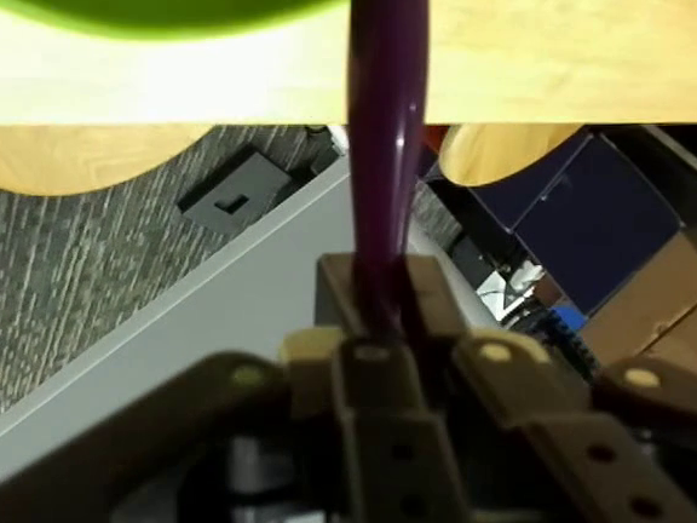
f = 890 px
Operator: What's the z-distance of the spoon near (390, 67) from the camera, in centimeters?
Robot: About 15.3 cm
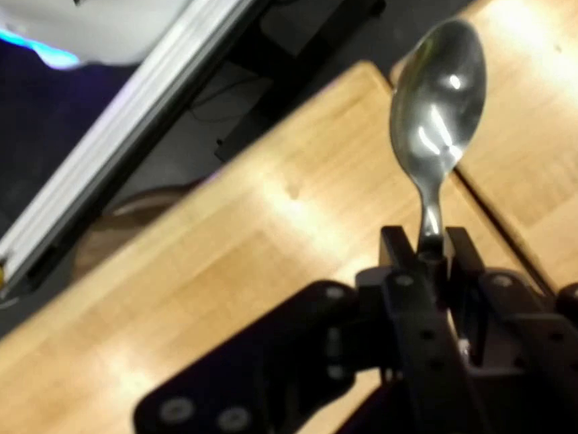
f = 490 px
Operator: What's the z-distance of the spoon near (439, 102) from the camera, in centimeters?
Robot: About 15.2 cm
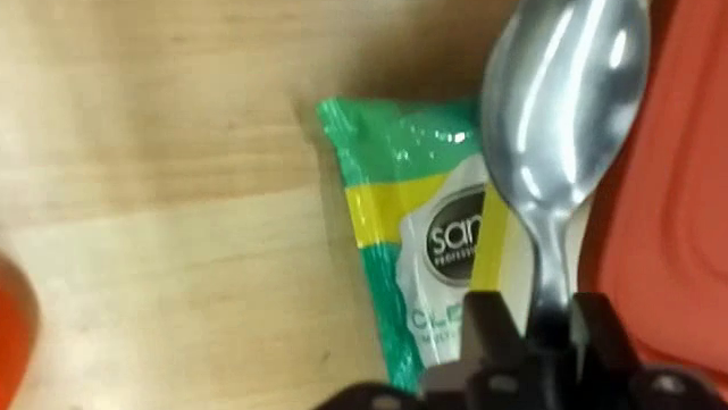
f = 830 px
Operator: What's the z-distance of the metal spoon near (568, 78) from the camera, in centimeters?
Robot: About 15.5 cm
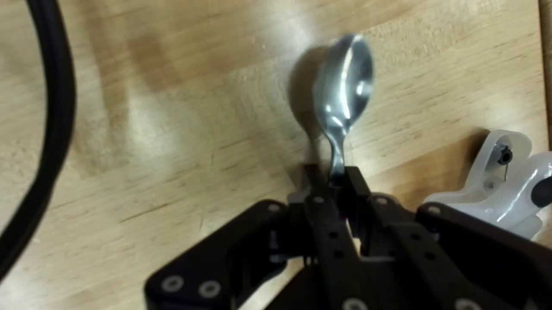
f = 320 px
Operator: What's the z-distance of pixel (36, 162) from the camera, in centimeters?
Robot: About 13.9 cm
